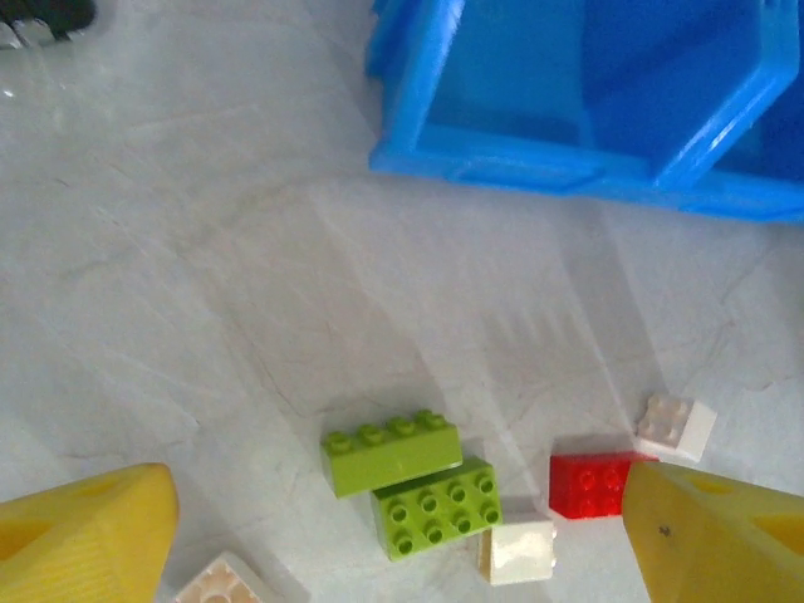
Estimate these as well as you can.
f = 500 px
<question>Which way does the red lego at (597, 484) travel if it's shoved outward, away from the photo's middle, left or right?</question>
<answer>Right.</answer>
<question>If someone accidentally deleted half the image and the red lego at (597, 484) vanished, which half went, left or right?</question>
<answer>Right.</answer>
